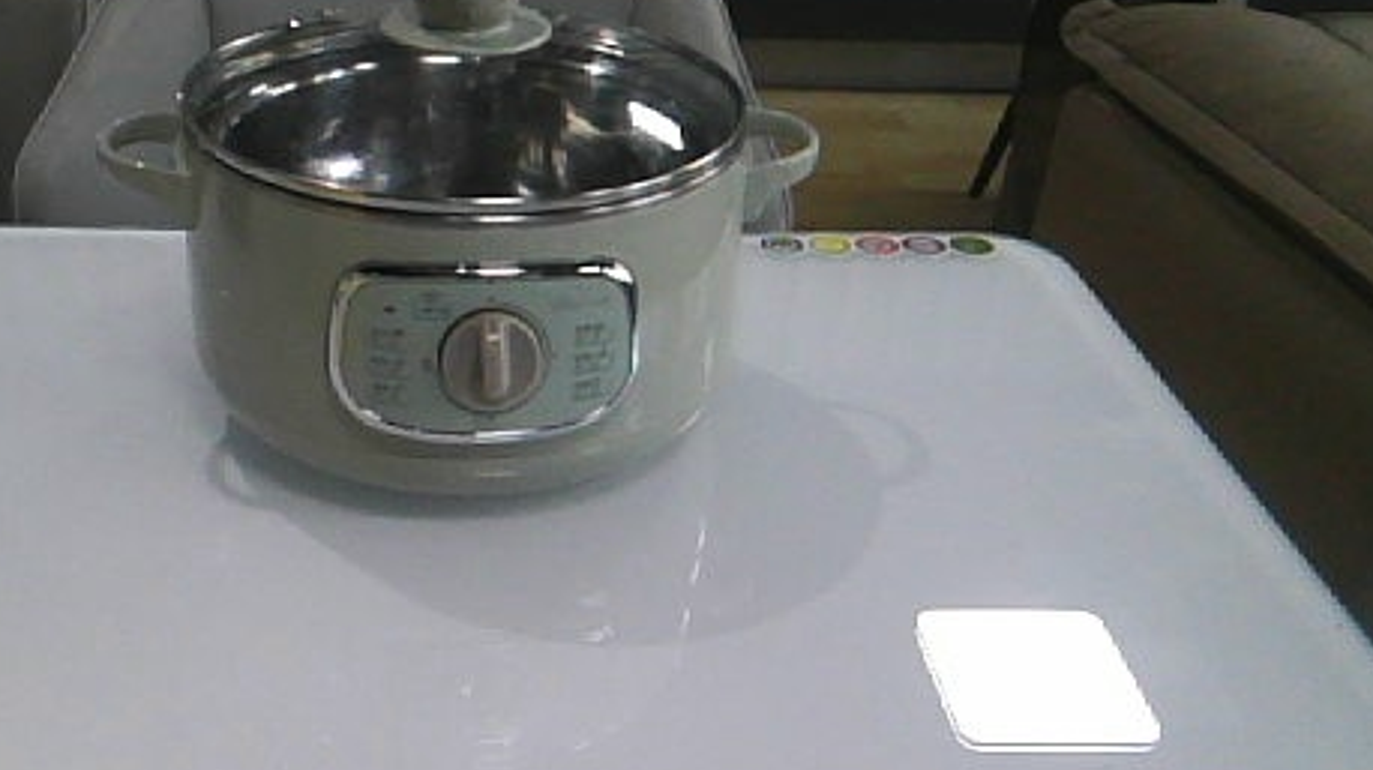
Prompt: Tell me the distance between the camera and the pot.
Response: 0.537 meters

Prompt: Ignore everything else; how wide is the pot?
Response: 0.256 meters

